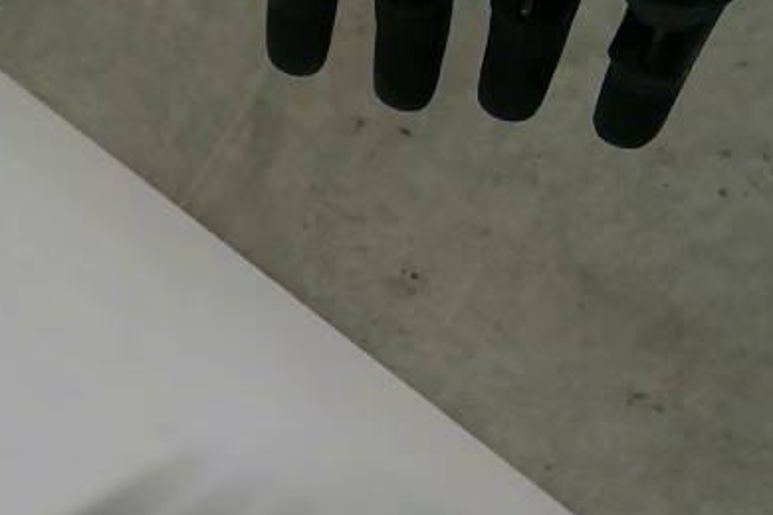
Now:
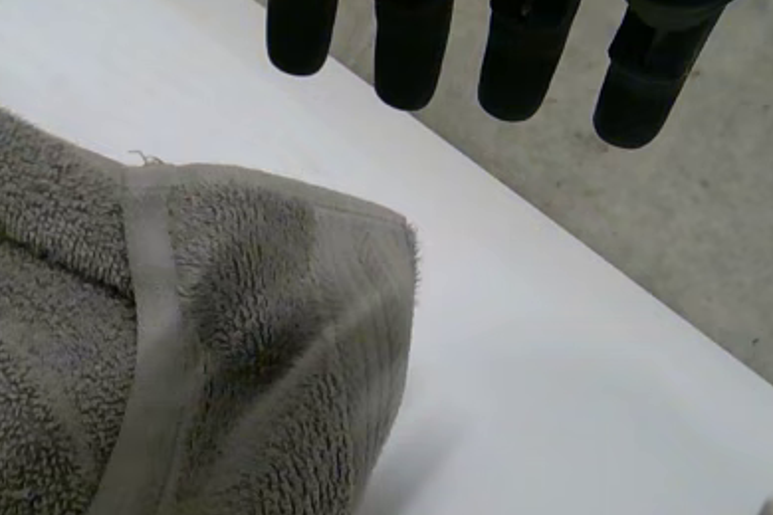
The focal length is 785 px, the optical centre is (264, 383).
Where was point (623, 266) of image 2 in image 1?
[433, 398]
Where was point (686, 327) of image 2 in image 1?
[490, 455]
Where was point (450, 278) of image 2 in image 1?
[270, 419]
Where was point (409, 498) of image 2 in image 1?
out of view
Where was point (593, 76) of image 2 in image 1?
[400, 229]
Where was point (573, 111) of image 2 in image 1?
[384, 258]
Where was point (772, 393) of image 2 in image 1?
[564, 514]
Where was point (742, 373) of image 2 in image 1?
[538, 497]
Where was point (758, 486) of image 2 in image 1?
out of view
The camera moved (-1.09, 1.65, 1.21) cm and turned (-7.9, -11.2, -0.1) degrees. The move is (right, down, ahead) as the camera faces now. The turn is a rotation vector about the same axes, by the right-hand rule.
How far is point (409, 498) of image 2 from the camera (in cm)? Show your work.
Match in image 1: out of view, so can't triangulate
Depth ≈ 26.1 cm
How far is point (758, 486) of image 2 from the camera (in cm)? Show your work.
Match in image 1: out of view, so can't triangulate
Depth ≈ 41.2 cm
